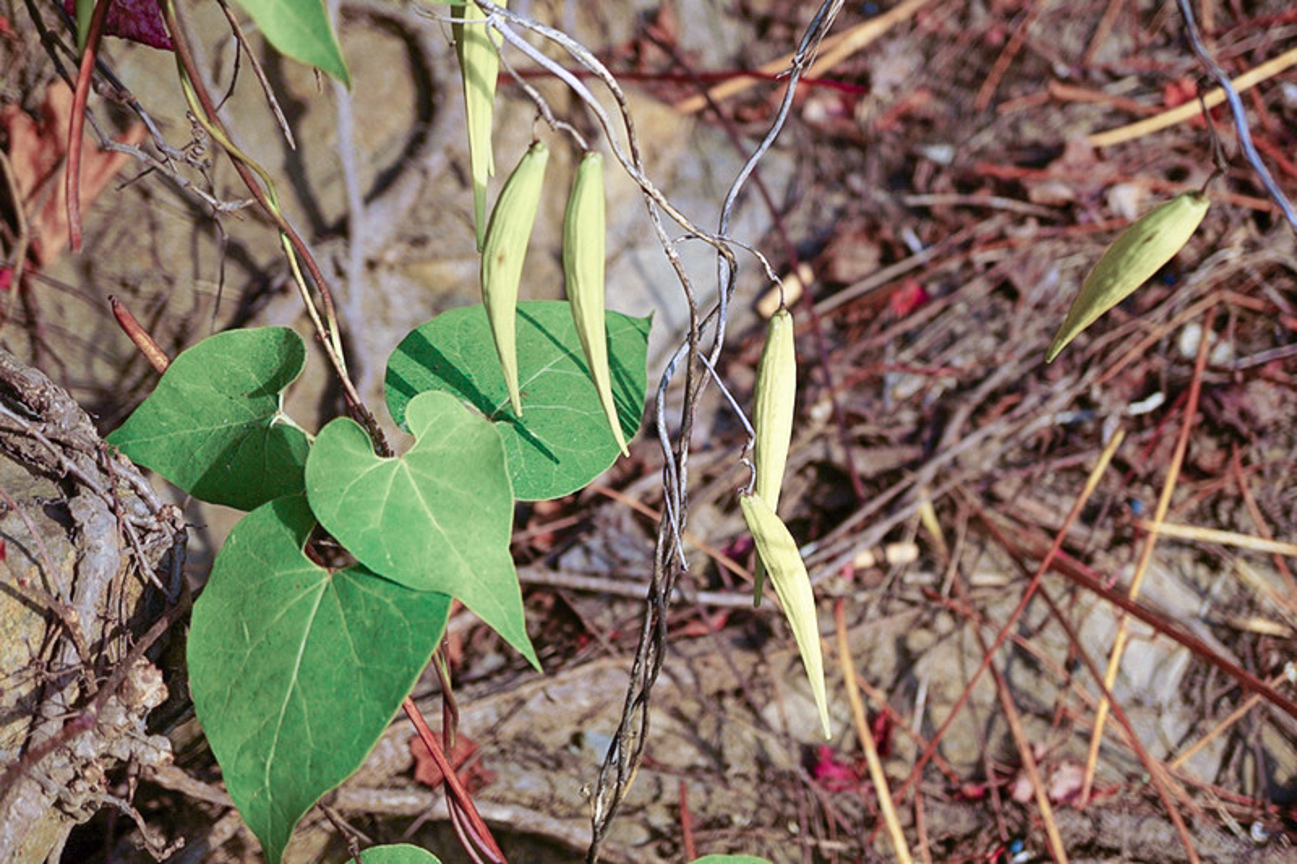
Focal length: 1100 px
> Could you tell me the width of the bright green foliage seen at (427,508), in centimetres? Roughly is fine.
around 4 cm
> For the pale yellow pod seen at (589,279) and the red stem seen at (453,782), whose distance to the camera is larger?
the red stem
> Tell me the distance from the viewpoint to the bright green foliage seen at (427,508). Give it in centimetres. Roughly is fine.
around 24 cm
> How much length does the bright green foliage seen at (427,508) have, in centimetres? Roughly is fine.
around 7 cm
